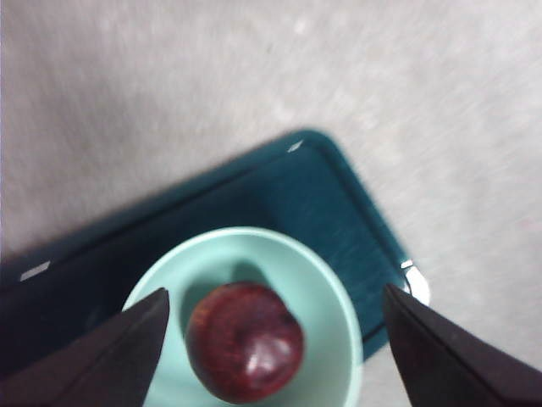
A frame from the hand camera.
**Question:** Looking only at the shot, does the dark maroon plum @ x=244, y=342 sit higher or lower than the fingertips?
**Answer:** Lower.

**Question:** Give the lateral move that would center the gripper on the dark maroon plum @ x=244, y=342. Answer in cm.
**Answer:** Left: 1.7 cm.

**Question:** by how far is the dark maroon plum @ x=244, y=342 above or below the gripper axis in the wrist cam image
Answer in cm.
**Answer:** Down: 6.0 cm.

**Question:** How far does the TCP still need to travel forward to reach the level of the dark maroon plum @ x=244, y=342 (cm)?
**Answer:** 4.9 cm.

